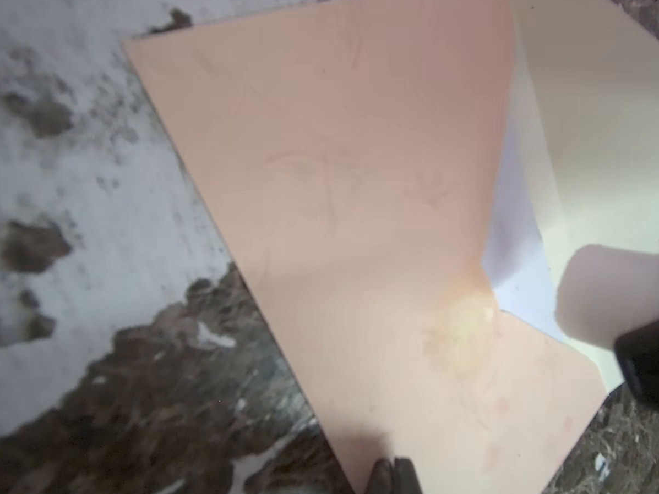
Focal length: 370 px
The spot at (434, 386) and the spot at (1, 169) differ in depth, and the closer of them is the spot at (1, 169).
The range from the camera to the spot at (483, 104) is 109 mm.
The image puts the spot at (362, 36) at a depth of 93 mm.
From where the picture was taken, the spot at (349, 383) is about 89 mm away.
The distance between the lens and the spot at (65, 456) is 68 mm.
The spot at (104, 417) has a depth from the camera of 71 mm.
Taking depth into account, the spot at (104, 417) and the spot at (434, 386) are 75 mm apart.
